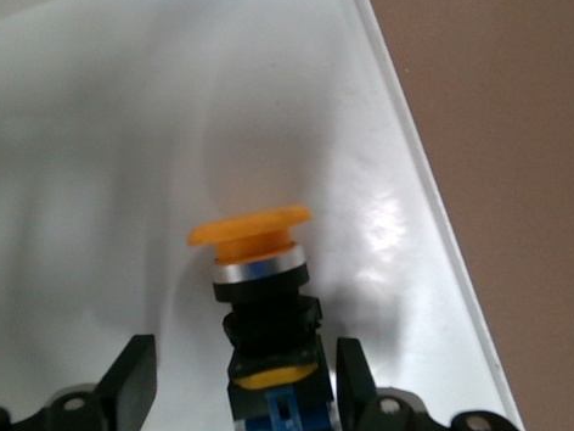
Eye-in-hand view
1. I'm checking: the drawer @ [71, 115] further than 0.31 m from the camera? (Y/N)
N
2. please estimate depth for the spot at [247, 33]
approximately 16.6 cm
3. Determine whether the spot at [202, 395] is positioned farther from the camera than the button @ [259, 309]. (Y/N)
Y
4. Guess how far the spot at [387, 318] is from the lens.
approximately 17.1 cm
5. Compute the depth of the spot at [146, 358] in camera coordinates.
approximately 14.9 cm
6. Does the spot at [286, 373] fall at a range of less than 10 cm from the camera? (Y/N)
N
